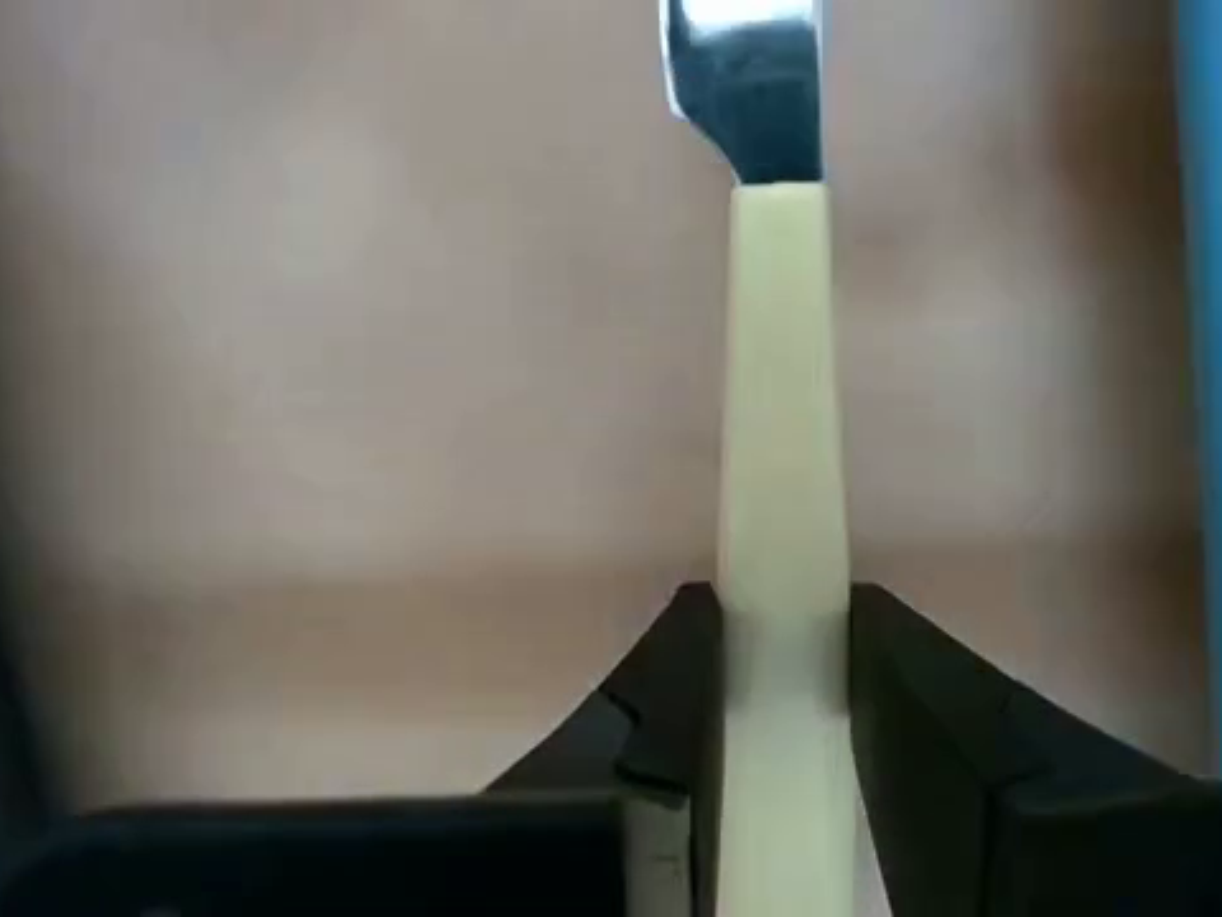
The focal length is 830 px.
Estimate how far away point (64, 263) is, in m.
0.12
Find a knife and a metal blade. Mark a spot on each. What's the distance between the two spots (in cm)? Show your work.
Knife: at (772, 383), depth ≈ 10.7 cm
Metal blade: at (744, 75), depth ≈ 10.7 cm
Difference across the image ≈ 4.0 cm
Depth difference = 10.7 - 10.7 = 0.0 cm
Straight-line distance = sqrt(difference across the image^2 + depth difference^2) = sqrt(4.0^2 + 0.0^2) = 4.0 cm
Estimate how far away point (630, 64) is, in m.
0.11
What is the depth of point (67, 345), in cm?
12.5
